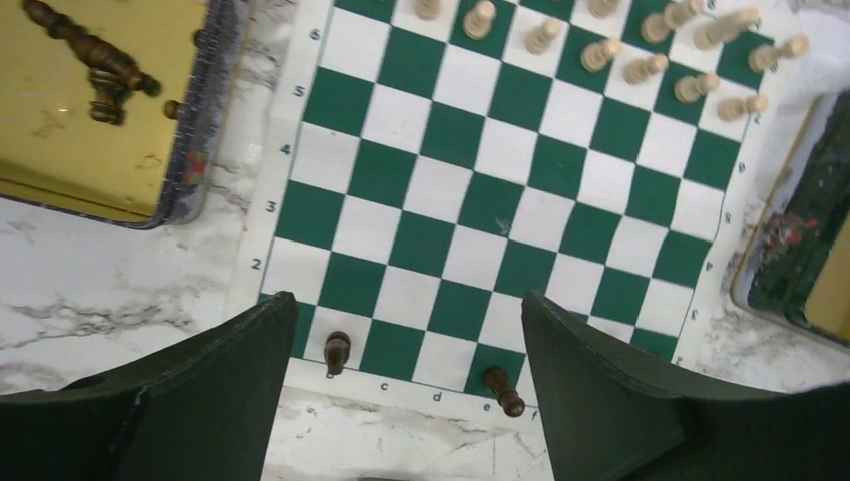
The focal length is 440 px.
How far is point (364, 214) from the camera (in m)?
0.278
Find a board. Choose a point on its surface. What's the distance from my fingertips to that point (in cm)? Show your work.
Where the fingertips would meet: pixel (408, 300), depth ≈ 14.9 cm
Board: pixel (482, 174), depth ≈ 28.5 cm
Forward = object depth − fingertip depth = 28.5 − 14.9 = 13.6 cm
Right of the fingertips ≈ 4.2 cm
Down from the fingertips ≈ -6.5 cm
Total distance = √(forward² + right² + down²) = √(13.6² + 4.2² + (-6.5)²) = 15.6 cm
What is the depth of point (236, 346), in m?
0.101
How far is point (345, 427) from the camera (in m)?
0.293
